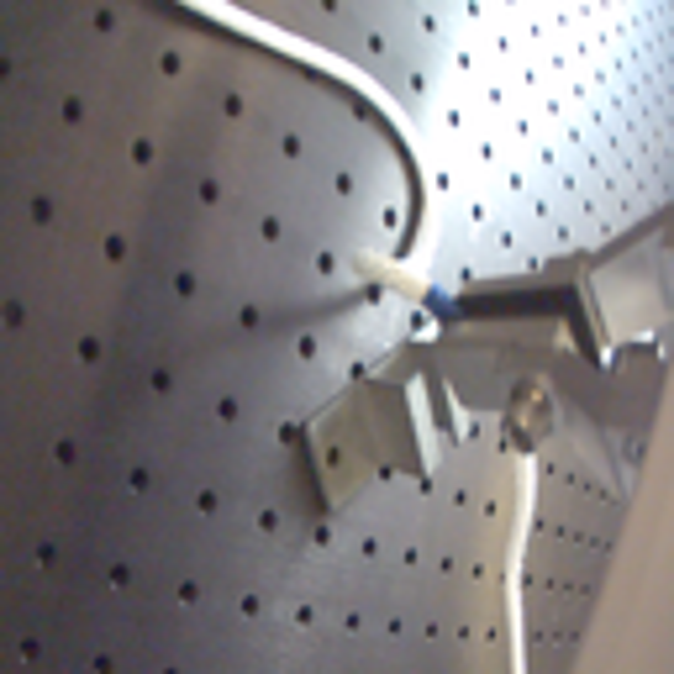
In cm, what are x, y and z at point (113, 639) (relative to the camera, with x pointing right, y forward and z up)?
(-7.3, 15.8, -7.2)

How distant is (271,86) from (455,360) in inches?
4.06

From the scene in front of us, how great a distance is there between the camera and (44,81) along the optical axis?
141mm

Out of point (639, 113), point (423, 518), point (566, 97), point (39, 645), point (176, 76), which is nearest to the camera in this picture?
point (39, 645)

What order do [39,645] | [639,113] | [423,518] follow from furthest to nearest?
[639,113], [423,518], [39,645]

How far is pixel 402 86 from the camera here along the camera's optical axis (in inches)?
8.75

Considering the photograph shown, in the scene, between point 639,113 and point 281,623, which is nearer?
point 281,623

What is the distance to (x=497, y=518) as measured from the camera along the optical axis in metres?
0.268

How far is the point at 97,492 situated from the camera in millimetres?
155

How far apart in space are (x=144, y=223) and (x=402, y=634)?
168 millimetres

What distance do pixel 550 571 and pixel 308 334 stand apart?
0.656ft

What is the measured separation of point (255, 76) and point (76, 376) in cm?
9.6

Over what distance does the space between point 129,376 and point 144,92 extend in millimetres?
67

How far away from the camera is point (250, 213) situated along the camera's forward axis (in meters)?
0.183

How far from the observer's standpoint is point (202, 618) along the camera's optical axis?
0.176 m

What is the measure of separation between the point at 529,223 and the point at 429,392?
0.353 ft

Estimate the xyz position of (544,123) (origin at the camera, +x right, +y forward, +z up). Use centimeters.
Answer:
(11.3, 28.5, 9.1)

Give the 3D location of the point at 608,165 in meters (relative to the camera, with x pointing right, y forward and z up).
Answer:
(0.176, 0.332, 0.087)

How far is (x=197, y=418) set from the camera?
174 mm

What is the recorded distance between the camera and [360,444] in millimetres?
210

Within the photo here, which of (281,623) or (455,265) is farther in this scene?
(455,265)

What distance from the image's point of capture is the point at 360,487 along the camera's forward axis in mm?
215

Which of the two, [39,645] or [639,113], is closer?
[39,645]
